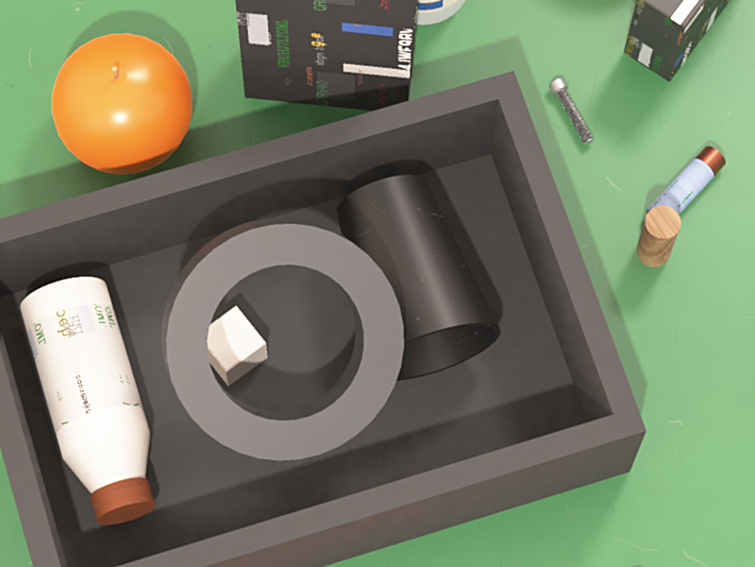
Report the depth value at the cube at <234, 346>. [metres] It's 1.25 m away.
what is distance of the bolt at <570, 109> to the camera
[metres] It's roughly 1.32 m from the lens.
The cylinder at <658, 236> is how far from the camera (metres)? 1.26 m from the camera.
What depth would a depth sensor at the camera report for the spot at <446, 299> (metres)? The camera is 1.22 m from the spot at <446, 299>.
